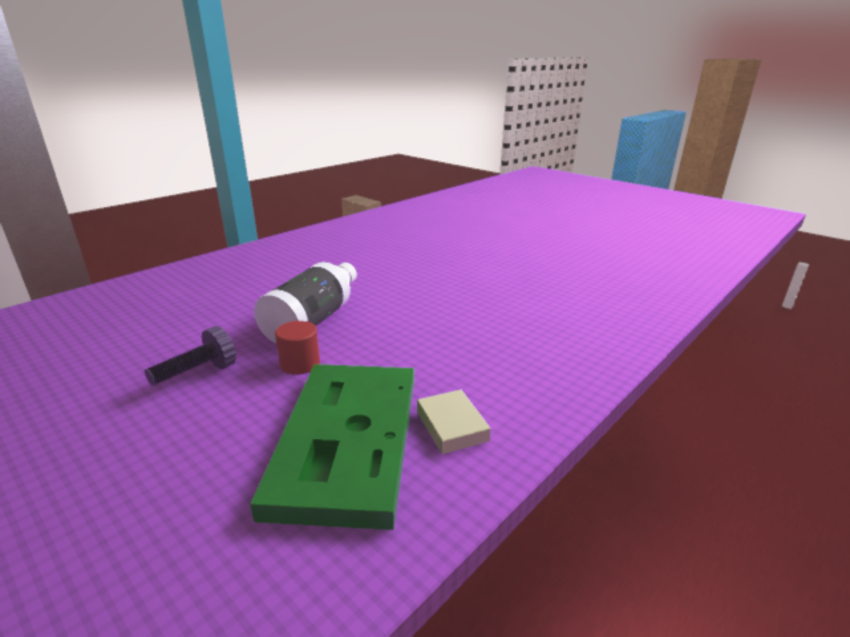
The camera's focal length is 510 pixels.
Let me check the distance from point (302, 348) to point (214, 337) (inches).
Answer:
3.8 inches
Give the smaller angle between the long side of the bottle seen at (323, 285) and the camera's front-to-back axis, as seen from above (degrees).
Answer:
23 degrees
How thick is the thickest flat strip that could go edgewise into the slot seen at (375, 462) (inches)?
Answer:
0.4 inches
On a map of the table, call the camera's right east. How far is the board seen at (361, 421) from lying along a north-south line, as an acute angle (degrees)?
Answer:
3 degrees
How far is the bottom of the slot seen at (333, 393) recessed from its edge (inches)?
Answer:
0.3 inches
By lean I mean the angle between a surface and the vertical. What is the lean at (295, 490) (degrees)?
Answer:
90 degrees
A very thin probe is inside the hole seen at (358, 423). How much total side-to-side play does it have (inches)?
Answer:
1.0 inches
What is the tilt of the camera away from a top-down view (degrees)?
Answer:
62 degrees
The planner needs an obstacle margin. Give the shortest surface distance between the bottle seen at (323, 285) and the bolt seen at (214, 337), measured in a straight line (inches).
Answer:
2.1 inches
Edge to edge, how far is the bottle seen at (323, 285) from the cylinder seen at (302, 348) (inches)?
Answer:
0.3 inches
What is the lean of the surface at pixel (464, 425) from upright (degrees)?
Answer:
90 degrees
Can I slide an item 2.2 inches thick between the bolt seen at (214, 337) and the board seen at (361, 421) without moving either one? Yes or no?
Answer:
yes
